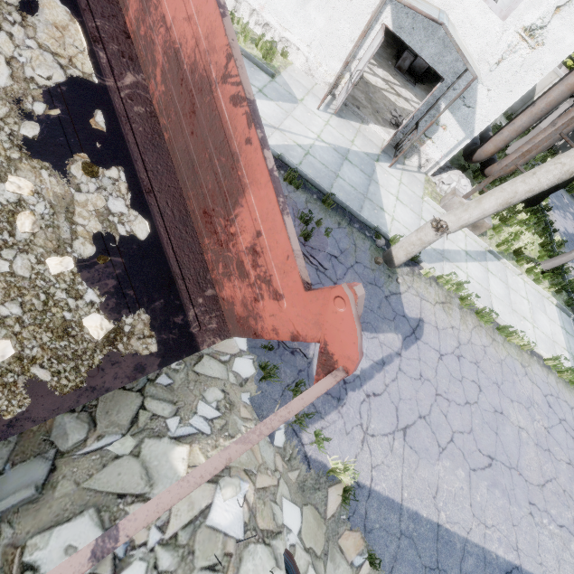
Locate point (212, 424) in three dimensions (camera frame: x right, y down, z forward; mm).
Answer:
(-874, 1625, 3426)

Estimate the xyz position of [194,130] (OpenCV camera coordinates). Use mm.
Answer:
(-750, -1275, 2359)

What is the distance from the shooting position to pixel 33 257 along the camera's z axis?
2.13 meters

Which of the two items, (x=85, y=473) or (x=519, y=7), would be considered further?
(x=519, y=7)

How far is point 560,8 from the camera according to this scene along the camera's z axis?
691 cm

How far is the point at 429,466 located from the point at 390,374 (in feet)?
5.44

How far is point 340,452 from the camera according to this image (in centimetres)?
452

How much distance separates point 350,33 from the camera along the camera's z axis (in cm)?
857

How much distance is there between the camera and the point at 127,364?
244cm

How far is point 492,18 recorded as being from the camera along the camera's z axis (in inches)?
291

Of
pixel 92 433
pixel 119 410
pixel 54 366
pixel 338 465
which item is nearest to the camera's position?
pixel 54 366

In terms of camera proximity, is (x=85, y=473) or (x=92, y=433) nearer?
(x=85, y=473)

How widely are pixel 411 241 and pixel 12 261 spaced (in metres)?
6.56

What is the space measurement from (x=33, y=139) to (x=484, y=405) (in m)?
8.63

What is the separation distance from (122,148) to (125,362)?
1882 mm

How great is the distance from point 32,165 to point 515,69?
11219 millimetres

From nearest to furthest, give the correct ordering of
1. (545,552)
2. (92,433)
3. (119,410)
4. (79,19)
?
1. (79,19)
2. (92,433)
3. (119,410)
4. (545,552)

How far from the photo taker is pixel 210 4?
1.78 metres

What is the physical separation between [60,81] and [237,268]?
206 cm

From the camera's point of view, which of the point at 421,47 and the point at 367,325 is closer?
the point at 367,325

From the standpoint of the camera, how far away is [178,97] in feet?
7.87

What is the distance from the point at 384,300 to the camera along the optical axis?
21.5 feet

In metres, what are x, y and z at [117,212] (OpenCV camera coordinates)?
(-1.45, -0.64, 2.49)
